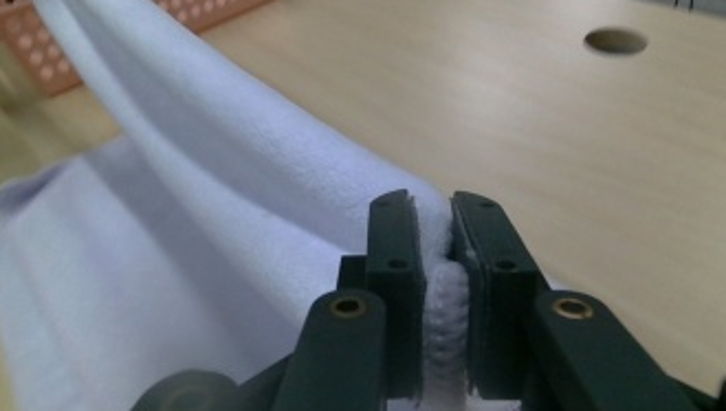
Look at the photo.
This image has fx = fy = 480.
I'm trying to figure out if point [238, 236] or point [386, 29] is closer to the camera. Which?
It looks like point [238, 236] is nearer.
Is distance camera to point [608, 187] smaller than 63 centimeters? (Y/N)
Y
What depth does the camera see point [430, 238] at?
It's roughly 10.9 centimeters from the lens.
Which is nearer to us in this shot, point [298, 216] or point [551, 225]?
Pretty sure it's point [298, 216].
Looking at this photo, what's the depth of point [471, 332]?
About 8.4 centimeters from the camera.
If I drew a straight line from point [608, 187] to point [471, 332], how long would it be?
Looks like 23.2 centimeters.
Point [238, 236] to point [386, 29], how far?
approx 34.8 centimeters
